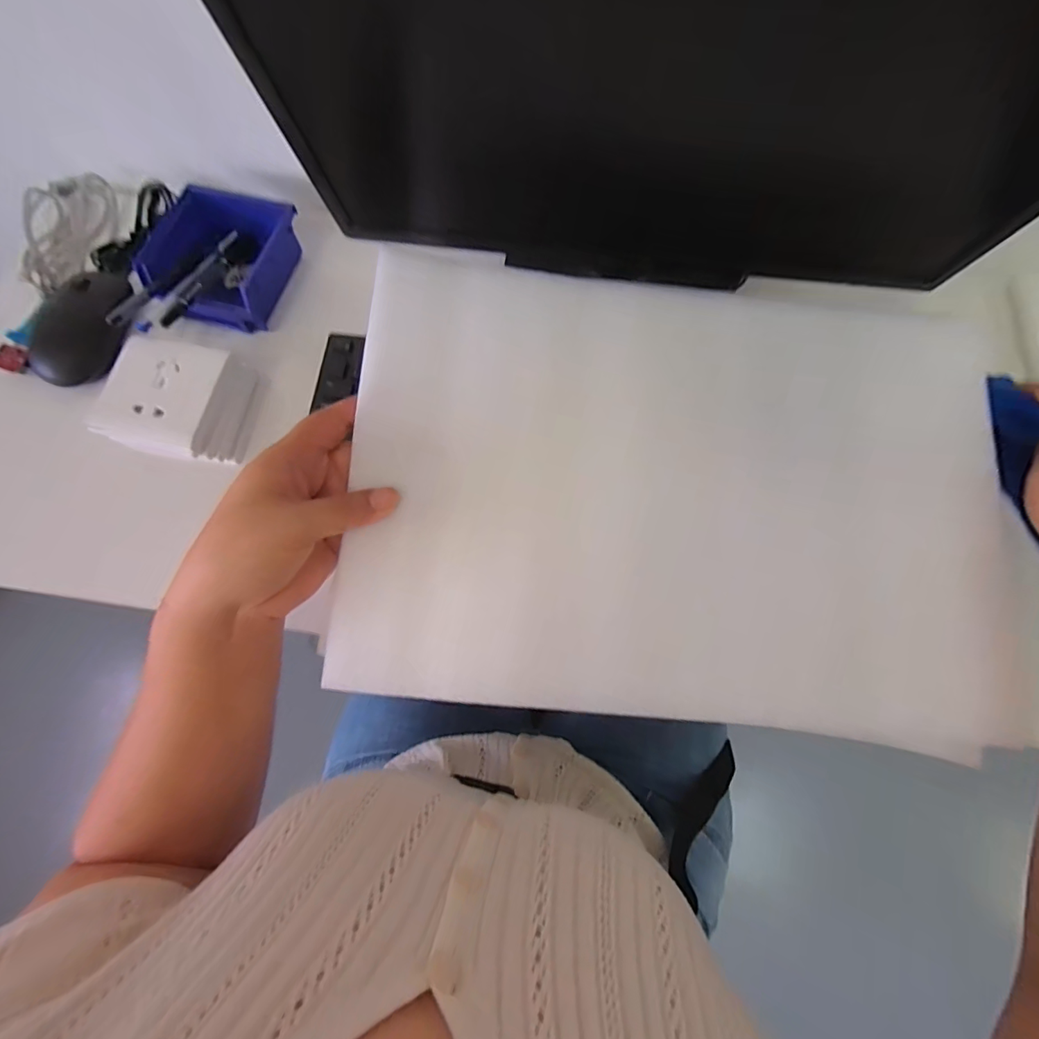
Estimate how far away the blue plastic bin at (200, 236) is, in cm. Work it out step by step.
Opposite edges: (147, 239), (292, 274)
True size ≈ 13.8 cm
Apparent size = √((292 - 147)² + (274 - 239)²) = 149 px
Focal length ≈ 470 px
Distance = focal length · true size / apparent size = 470 · 13.8 / 149 = 43.5 cm
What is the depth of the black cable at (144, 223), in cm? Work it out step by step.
Opposite edges: (165, 184), (99, 272)
True size ≈ 10.6 cm
Apparent size = √((165 - 99)² + (272 - 184)²) = 110 px
Distance = focal length · true size / apparent size = 470 · 10.6 / 110 = 45.3 cm
